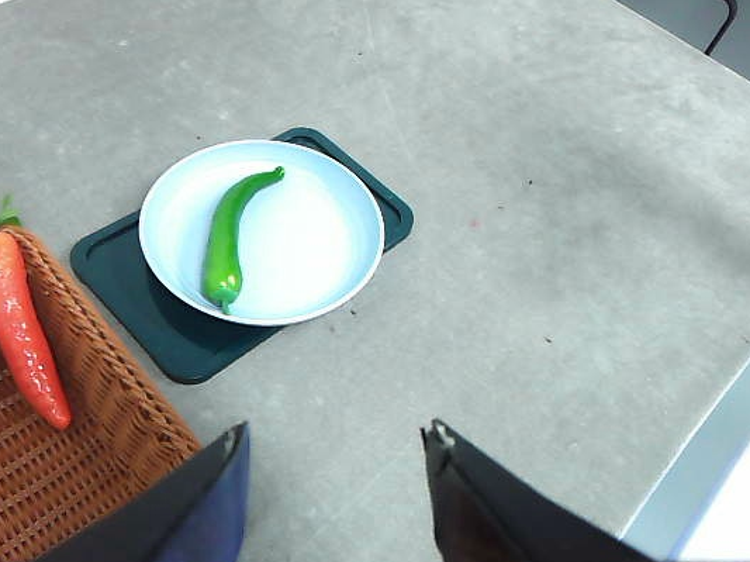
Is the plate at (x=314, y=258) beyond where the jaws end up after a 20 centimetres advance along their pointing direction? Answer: yes
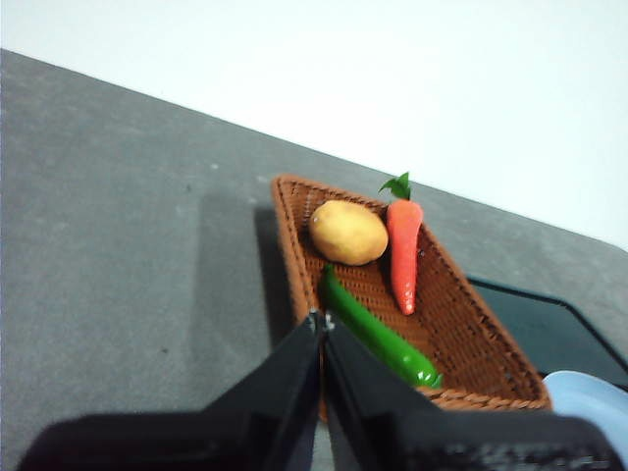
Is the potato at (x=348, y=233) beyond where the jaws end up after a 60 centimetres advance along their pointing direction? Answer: no
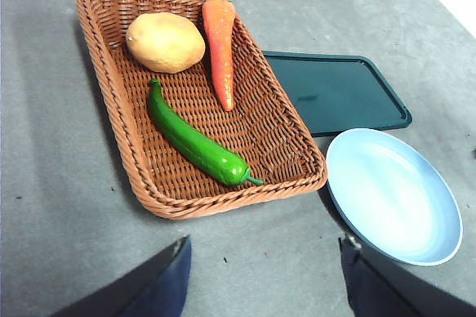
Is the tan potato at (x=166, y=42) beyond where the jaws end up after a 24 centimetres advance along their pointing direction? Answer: yes
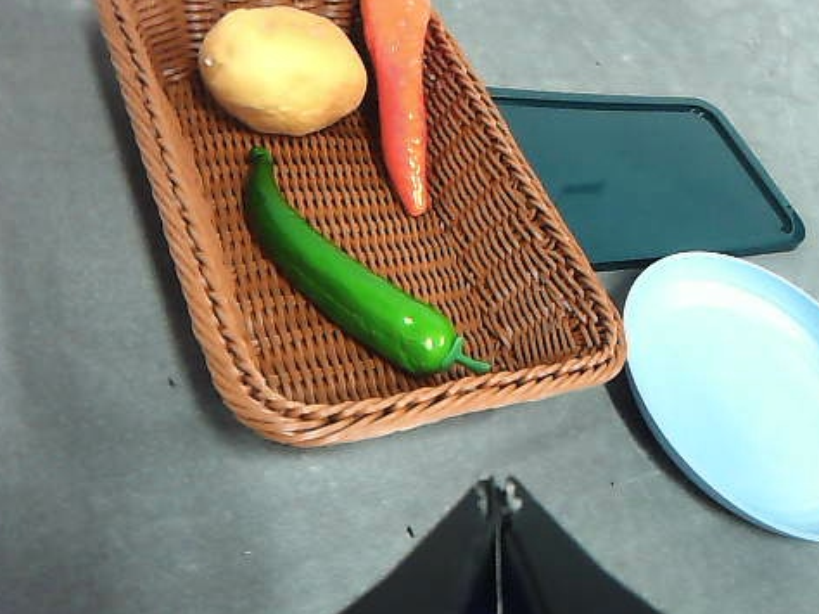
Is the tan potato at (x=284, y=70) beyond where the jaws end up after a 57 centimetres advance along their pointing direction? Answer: no
